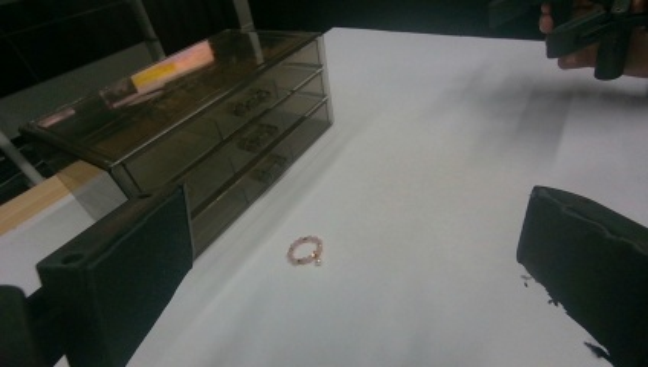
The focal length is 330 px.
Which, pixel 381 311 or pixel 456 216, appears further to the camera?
pixel 456 216

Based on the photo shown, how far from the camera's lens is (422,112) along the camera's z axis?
1.295 ft

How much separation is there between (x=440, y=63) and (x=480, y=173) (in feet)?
0.838

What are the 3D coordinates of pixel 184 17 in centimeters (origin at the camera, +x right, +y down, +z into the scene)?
(-70.9, -84.4, 167.1)

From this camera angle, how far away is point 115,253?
0.061 meters

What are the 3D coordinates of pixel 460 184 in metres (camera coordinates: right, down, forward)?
(0.122, 0.000, 0.296)

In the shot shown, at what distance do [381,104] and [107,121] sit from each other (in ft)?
0.978

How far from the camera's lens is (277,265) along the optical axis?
25.4 cm

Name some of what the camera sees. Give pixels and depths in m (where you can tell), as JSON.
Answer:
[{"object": "drawer box", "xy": [207, 124], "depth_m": 0.245}, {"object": "ring", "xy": [306, 250]}]

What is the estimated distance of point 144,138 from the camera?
0.698 ft

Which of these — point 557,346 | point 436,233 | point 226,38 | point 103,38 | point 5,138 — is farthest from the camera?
point 103,38

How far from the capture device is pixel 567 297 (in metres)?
0.073

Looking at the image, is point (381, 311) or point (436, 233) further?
point (436, 233)

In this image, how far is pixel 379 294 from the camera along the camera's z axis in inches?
8.89

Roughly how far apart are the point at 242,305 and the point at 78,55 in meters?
1.782

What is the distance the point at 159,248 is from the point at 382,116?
353 mm

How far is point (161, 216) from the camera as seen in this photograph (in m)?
0.075

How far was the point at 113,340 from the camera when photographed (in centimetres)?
6.0
